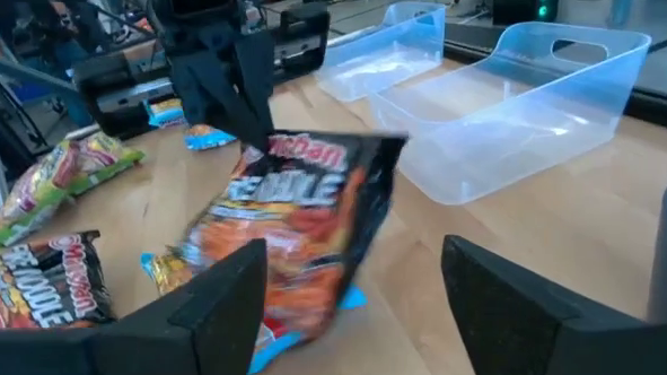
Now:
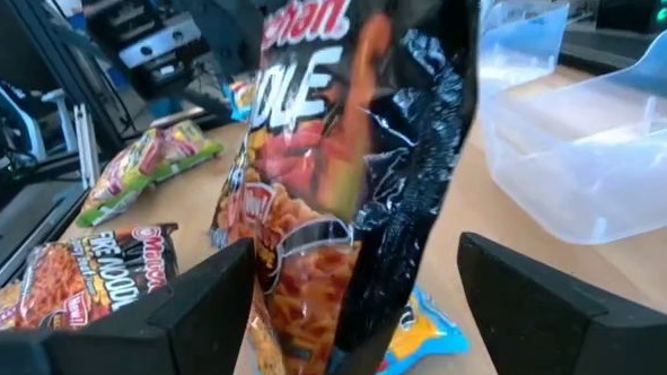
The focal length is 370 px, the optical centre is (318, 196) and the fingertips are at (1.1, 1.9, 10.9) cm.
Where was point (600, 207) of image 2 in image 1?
[466, 172]
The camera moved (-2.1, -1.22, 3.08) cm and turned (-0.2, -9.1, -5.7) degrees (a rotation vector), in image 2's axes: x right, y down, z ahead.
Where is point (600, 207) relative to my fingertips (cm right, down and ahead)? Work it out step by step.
Same point in image 1: (466, 172)
Lens distortion: small
Corrected for the turn = (466, 172) rotated by (0.2, 9.1, 5.7) degrees = (541, 188)
Disparity in x = 541 - 600 = -59 px
Pixels from centre = 541 - 318 = 223 px
Depth = (focal length × move right - pixels from centre × move ahead) / disparity = (370 × (-2.1) - 223 × 3.08) / (-59) = (-777 - 686.84) / (-59) = -1463.84 / (-59) = 24.8 cm
Right of the camera ≈ 19.2 cm
Down from the camera ≈ 0.7 cm
Offset = (right, down, depth) - fingertips = (19.2, 0.7, 24.8) - (1.1, 1.9, 10.9) = (18.1, -1.2, 13.9) cm
Is that point where the fingertips would close? no
